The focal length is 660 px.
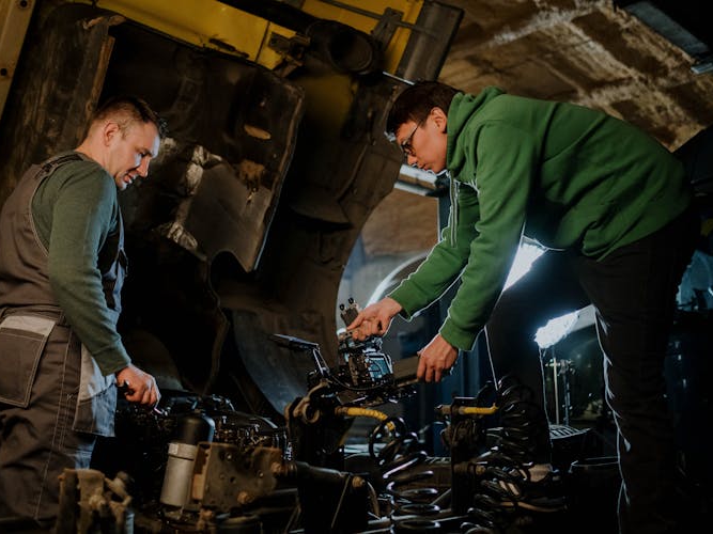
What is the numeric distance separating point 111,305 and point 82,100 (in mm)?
843

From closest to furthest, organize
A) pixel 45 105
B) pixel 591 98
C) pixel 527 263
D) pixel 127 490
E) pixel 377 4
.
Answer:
pixel 127 490 < pixel 45 105 < pixel 377 4 < pixel 527 263 < pixel 591 98

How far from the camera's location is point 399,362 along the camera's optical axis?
211 cm

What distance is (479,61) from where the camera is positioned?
541 centimetres

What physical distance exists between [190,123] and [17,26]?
764 millimetres

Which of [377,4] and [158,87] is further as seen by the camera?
[377,4]

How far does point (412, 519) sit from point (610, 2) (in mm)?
3993

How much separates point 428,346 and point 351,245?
1.63 metres

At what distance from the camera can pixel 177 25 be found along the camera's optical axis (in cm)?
299

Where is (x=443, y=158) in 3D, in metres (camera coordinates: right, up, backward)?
(0.28, 0.36, -2.18)

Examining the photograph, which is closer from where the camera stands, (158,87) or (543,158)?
(543,158)

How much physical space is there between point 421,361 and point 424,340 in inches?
146

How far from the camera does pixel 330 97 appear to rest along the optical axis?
3435 millimetres

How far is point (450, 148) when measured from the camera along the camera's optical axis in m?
2.11

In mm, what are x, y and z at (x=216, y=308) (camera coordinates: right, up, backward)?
(-642, -189, -3025)

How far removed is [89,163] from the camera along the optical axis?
80.1 inches

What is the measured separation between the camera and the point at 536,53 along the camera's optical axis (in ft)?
17.3

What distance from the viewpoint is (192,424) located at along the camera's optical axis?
5.83ft

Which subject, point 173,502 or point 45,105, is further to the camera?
point 45,105

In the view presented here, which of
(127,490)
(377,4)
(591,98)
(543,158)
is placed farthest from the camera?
(591,98)

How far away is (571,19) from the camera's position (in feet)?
15.8

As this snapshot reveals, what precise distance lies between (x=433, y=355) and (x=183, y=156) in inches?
62.7

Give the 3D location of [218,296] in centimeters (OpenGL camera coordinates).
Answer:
(-67, -14, -323)
